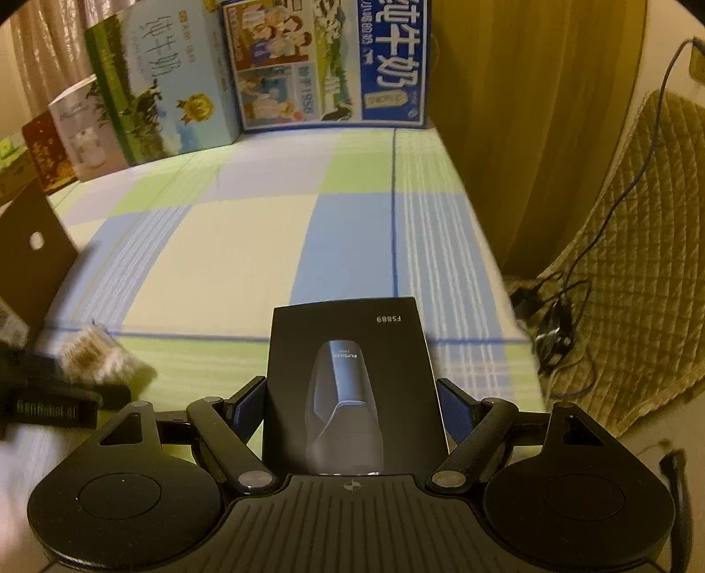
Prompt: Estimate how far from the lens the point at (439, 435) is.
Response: about 11.5 centimeters

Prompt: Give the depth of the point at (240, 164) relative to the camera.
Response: about 37.8 centimeters

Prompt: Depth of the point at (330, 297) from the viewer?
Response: about 23.4 centimeters

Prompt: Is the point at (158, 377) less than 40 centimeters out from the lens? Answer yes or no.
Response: yes

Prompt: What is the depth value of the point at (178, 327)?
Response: about 22.3 centimeters

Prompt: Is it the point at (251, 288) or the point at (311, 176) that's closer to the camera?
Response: the point at (251, 288)

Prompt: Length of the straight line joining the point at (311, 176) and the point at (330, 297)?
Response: about 17.8 centimeters

